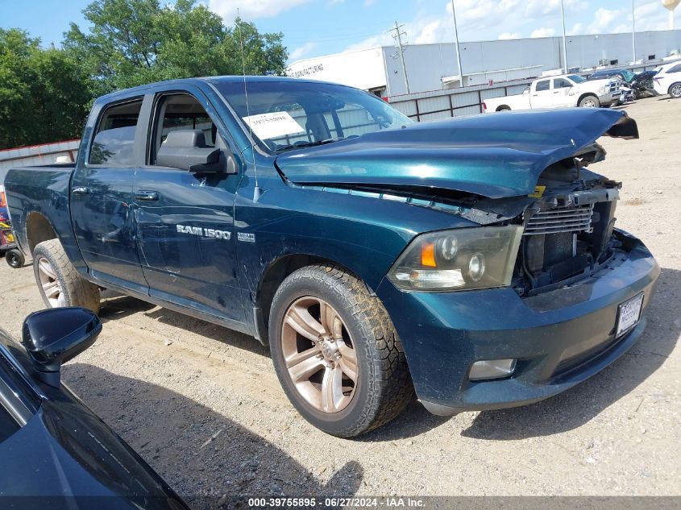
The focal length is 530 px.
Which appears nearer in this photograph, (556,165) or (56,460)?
(56,460)

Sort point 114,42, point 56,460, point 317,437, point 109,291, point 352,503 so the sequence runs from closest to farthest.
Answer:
point 56,460
point 352,503
point 317,437
point 109,291
point 114,42

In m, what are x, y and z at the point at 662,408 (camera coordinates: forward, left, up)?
(2.60, -1.57, -0.75)

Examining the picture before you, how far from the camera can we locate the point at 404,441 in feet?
8.69

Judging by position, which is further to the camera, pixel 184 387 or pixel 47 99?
pixel 47 99

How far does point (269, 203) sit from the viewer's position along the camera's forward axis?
2775mm

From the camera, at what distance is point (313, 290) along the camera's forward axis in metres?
2.57

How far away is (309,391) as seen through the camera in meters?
2.80

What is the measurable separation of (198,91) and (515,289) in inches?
90.9

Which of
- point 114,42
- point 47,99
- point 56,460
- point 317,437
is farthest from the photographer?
point 114,42

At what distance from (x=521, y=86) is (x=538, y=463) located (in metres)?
32.8

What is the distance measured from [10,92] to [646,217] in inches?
1303

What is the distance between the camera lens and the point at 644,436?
7.95 feet

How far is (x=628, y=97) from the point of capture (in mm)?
25359

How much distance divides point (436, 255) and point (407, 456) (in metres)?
1.02

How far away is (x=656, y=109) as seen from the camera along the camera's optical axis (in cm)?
2023

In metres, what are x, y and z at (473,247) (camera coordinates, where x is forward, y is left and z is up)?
(2.18, -0.54, 0.03)

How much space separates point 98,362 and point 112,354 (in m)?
0.16

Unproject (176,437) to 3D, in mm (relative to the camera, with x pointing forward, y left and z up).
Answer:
(2941, 907, -1009)

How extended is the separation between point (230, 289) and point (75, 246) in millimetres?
2177

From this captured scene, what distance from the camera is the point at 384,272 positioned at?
7.52ft

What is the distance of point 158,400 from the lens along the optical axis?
3402 millimetres
